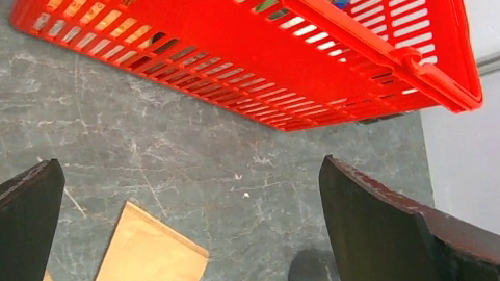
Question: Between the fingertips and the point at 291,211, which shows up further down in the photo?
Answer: the point at 291,211

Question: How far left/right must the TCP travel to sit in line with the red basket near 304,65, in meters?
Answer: 0.102 m right

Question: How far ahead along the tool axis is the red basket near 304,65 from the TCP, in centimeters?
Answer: 21.8 cm

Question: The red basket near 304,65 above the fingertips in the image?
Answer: yes

